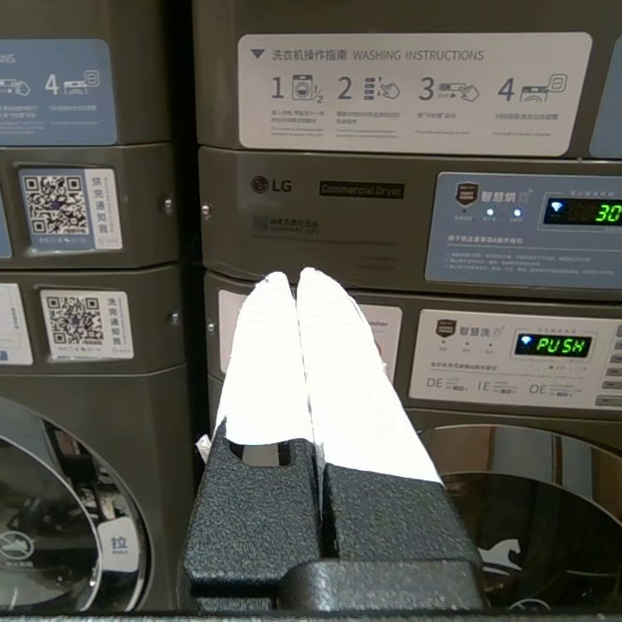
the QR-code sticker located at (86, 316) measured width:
9.7 centimeters
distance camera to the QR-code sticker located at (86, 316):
64.6 centimeters
